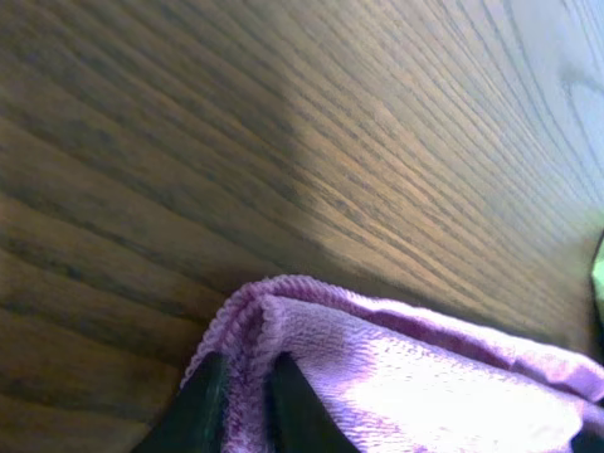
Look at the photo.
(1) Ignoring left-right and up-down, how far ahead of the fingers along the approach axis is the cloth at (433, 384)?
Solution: 3.3 centimetres.
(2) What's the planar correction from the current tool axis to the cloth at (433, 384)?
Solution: 6.7 centimetres to the right, then 4.0 centimetres down.
